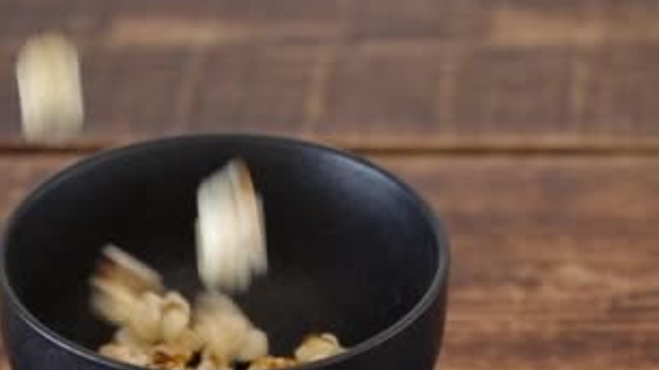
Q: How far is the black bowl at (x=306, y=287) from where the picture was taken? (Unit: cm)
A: 80.7 cm
